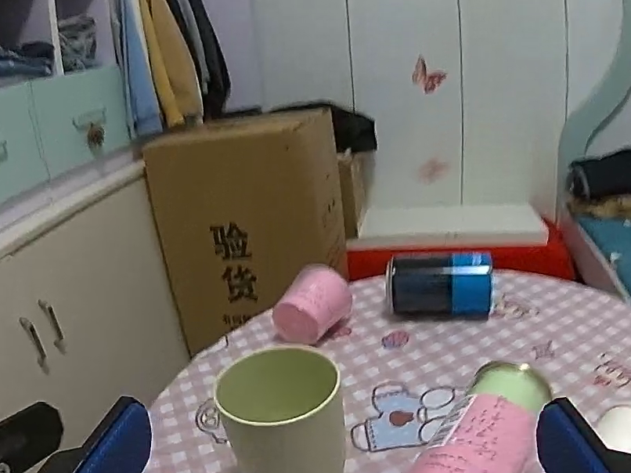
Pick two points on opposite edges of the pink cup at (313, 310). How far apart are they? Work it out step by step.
True size ≈ 6.1 cm
Edges: (289, 286), (332, 329)
Size in the image = √((332 − 289)² + (329 − 286)²) = 61 px
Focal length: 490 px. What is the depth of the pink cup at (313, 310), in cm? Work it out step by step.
Depth = focal length × true size ÷ size in the image = 490 × 6.1 ÷ 61 = 49.0 cm
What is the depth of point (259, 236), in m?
1.179
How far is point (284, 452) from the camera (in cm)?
26.1
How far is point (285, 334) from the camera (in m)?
0.501
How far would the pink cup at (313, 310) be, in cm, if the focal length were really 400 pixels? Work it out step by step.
Depth = focal length × true size ÷ size in the image = 400 × 6.1 ÷ 61 = 40.0 cm
